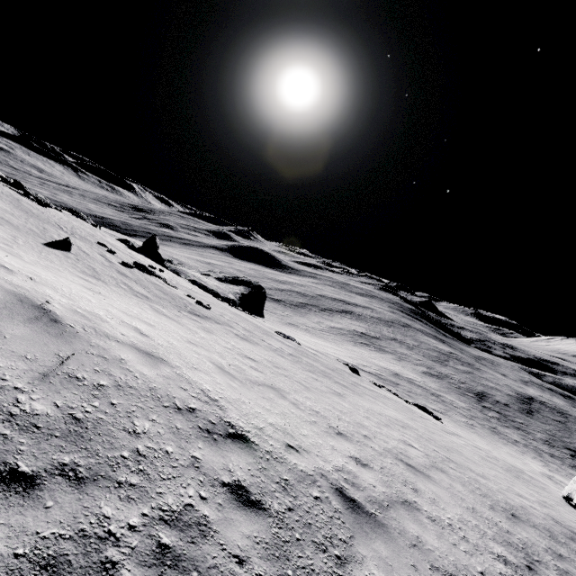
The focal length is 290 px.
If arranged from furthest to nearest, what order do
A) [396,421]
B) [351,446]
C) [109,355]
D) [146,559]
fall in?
[396,421]
[351,446]
[109,355]
[146,559]

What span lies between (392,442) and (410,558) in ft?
17.2

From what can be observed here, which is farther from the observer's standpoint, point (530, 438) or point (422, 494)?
point (530, 438)

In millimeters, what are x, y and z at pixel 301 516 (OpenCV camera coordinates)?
(180, 3139, 3963)

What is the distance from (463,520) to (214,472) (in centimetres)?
661

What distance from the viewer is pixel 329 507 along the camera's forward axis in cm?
452

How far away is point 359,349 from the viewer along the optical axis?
47.3 meters

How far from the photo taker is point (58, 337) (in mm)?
4082

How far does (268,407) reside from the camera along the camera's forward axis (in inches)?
279

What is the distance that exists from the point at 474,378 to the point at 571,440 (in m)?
15.6

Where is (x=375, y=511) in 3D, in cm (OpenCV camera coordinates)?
(160, 407, 524)

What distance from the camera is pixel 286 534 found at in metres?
3.54

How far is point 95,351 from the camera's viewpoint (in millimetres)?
4316

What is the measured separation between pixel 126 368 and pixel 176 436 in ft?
4.52

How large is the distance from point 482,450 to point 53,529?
19255 millimetres

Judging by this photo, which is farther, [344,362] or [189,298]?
[344,362]

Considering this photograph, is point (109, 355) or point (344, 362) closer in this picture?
point (109, 355)

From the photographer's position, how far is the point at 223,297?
41.2 m

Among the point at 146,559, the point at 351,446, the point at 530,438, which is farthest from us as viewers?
the point at 530,438

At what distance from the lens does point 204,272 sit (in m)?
61.5

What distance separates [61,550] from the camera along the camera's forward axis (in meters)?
2.13

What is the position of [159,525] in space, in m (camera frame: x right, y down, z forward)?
(-1.21, 2.24, 2.71)

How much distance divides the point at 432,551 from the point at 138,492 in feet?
17.3
